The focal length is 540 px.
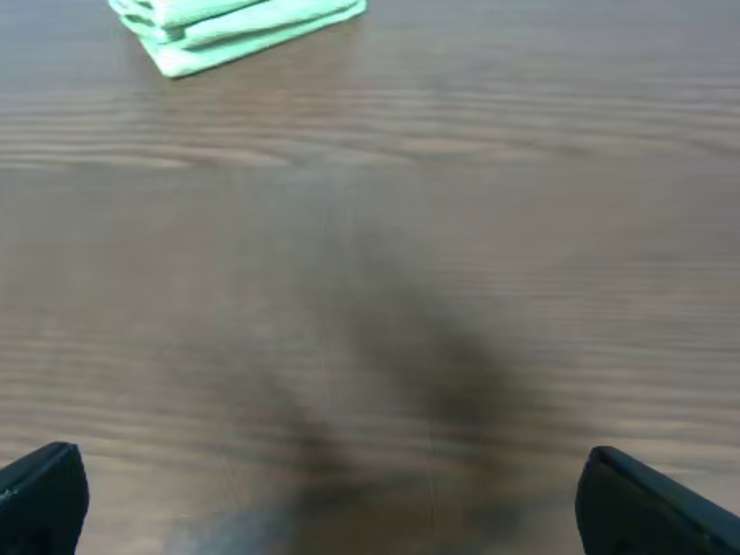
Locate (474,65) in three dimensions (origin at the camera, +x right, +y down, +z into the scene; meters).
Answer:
(0.071, -0.146, 0.376)

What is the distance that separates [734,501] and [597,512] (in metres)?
0.170

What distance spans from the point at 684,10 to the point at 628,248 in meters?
0.240

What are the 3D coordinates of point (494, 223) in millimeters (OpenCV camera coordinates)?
(66, -29, 297)

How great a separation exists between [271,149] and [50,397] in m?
0.186

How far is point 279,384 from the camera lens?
0.242 metres

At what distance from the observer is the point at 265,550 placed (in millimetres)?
203

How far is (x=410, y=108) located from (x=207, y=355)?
0.206 meters

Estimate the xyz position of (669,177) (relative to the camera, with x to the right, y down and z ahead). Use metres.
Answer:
(0.169, -0.056, 0.317)

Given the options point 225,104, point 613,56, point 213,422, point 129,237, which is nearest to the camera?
point 213,422

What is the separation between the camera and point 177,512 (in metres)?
0.210

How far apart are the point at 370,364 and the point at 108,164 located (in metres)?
0.211

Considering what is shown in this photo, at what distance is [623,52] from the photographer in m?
0.384

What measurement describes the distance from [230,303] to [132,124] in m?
0.163

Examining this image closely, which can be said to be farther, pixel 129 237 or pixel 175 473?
pixel 129 237

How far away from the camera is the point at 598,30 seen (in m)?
0.399

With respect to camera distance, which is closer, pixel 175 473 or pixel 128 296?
pixel 175 473

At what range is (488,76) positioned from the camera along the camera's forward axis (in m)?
0.369

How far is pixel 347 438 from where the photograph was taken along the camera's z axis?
0.752 feet

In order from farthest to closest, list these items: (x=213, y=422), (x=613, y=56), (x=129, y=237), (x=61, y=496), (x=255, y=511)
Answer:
1. (x=613, y=56)
2. (x=129, y=237)
3. (x=213, y=422)
4. (x=255, y=511)
5. (x=61, y=496)

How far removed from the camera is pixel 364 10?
41.6 cm

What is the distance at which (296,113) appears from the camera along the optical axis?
1.145ft

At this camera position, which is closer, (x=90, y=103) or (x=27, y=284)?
(x=27, y=284)
